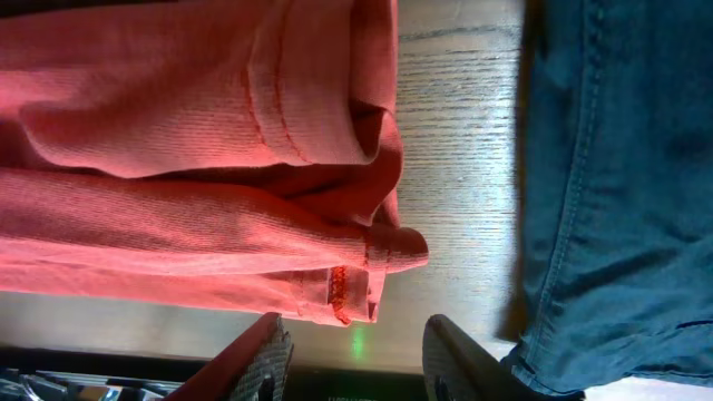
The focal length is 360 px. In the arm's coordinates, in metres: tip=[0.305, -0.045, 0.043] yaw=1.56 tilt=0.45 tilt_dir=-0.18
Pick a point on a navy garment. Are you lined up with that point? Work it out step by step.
Navy garment: at (617, 228)
Where the gripper would land: (358, 267)
Error right in the image ≈ 0.067 m
Error up in the image ≈ 0.019 m
Image right, in the arm's axes = (cos(yaw), sin(yaw)) = (cos(1.56), sin(1.56)) = (0.011, 1.000)
Image up, in the arm's axes = (-sin(yaw), cos(yaw)) = (-1.000, 0.011)
Move = error right × image right + error up × image up = 0.067 × (0.011, 1.000) + 0.019 × (-1.000, 0.011) = (-0.018, 0.067) m
Target = tip + move = (0.305, -0.045) + (-0.018, 0.067) = (0.287, 0.022) m
Length of the move = √((-0.018)² + 0.067²) = 0.069 m
Lined up (within 0.02 m)? 0.069 ≥ 0.02, so no
